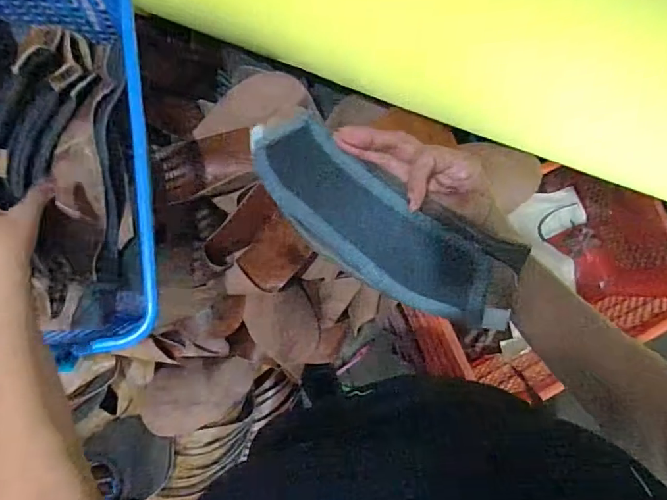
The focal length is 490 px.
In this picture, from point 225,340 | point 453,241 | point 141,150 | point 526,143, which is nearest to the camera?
point 453,241

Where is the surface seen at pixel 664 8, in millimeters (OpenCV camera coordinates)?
(592, -433, 848)

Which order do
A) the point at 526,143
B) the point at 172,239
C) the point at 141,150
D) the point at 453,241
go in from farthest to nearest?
1. the point at 526,143
2. the point at 172,239
3. the point at 141,150
4. the point at 453,241

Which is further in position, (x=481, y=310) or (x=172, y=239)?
(x=172, y=239)

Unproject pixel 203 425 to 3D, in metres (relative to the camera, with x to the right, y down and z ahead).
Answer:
(-0.259, 0.353, 1.007)

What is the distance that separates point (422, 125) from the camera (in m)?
0.777

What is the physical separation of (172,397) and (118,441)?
0.146m

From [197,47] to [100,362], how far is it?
1.858 feet

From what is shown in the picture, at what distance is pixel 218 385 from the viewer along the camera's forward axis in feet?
3.293

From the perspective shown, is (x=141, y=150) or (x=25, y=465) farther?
(x=141, y=150)

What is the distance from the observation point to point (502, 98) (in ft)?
3.655

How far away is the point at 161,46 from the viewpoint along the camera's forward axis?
2.808 ft

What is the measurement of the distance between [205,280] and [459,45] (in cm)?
79.7

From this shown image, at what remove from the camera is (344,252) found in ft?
1.231

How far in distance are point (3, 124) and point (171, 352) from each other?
1.618ft

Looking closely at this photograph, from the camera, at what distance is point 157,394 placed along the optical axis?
96.8 centimetres

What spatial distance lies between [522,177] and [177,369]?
0.721 meters

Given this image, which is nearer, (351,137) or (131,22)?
(351,137)

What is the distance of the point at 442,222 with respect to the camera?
355mm

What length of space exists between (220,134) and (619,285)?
0.898 m

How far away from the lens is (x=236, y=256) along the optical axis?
75.8cm

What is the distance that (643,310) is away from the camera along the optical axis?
886mm

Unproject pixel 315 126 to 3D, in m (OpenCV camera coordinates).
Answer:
(-0.015, -0.107, 0.431)
